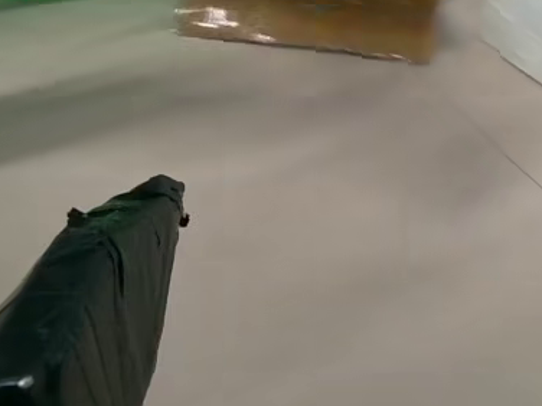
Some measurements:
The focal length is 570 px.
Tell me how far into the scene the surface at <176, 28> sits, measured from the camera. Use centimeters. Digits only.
40.8
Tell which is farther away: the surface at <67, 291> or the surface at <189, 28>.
surface at <189, 28>
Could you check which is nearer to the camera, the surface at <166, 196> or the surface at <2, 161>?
surface at <166, 196>
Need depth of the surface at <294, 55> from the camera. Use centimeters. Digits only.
38.7
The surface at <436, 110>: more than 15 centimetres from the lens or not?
yes
